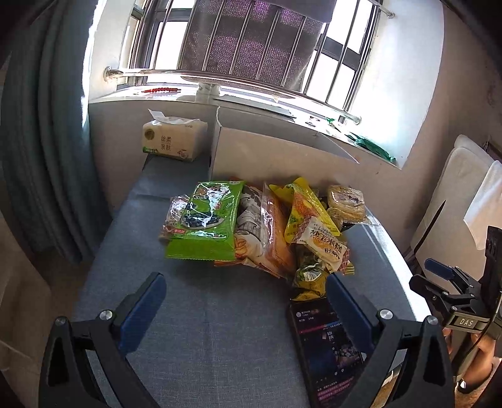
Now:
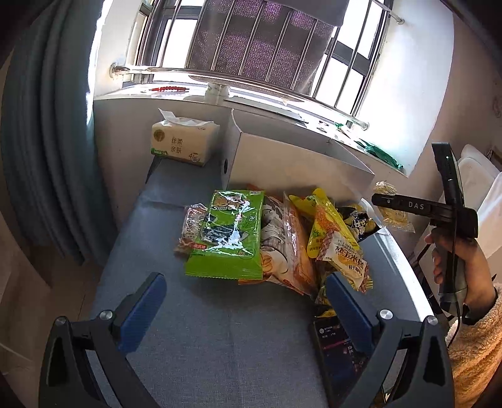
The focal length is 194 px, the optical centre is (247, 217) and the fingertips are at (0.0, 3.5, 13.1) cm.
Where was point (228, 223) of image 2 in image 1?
[207, 210]
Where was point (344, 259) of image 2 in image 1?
[320, 242]
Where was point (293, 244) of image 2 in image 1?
[269, 229]
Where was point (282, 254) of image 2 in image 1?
[257, 238]
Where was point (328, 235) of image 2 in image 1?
[305, 220]
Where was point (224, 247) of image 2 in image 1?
[201, 231]
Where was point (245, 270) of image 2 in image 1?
[219, 251]
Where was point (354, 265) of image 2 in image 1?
[330, 249]
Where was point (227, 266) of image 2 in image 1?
[203, 249]
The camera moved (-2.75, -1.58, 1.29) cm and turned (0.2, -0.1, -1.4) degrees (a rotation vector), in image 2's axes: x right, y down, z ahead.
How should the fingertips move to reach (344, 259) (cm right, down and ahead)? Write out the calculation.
In image 1: (320, 242)
Lens distortion: too large to triangulate
Depth ≈ 19.7 cm
Right of the camera ≈ 11.1 cm
Down from the camera ≈ 4.7 cm
Offset = (right, down, depth) − fingertips = (11.1, 4.7, 19.7) − (0.0, 3.5, 13.1) = (11.1, 1.2, 6.6) cm
Between the fingers? no
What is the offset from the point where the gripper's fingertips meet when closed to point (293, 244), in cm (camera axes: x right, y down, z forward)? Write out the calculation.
In image 1: (269, 229)
Lens distortion: too large to triangulate
Depth ≈ 22.4 cm
Right of the camera ≈ 5.5 cm
Down from the camera ≈ 3.3 cm
Offset = (right, down, depth) − fingertips = (5.5, 3.3, 22.4) − (0.0, 3.5, 13.1) = (5.5, -0.2, 9.3) cm
Between the fingers? no
